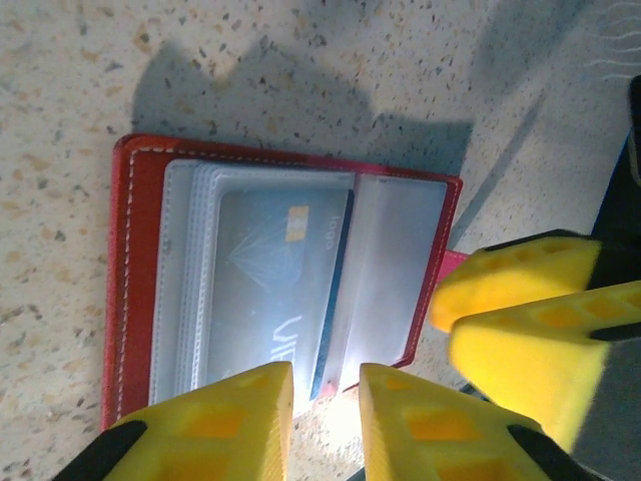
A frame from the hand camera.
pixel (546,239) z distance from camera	153 mm
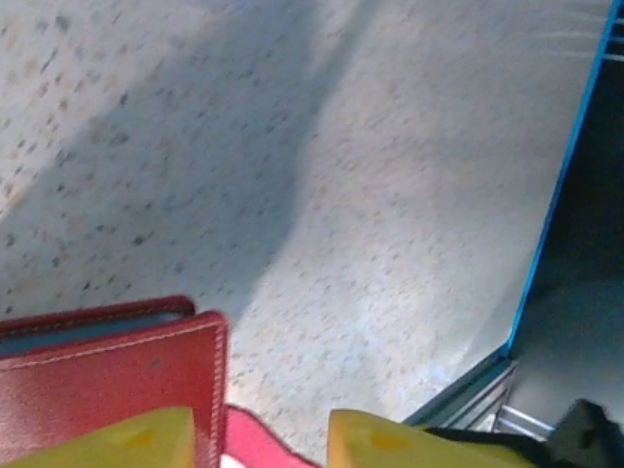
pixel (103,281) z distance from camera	186 mm
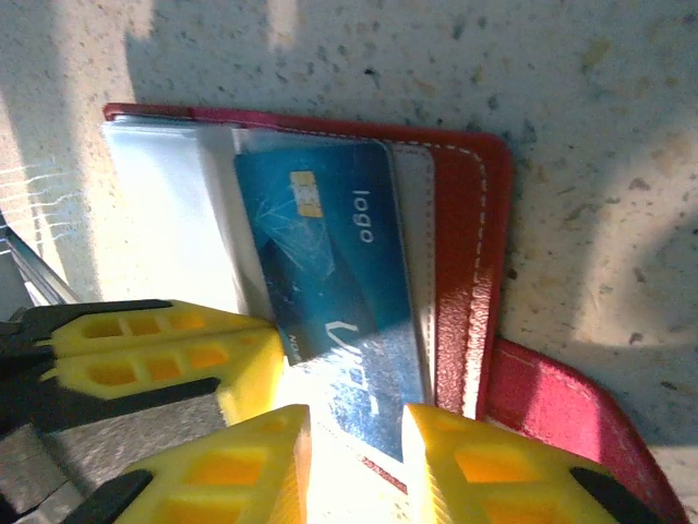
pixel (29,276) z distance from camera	576 mm
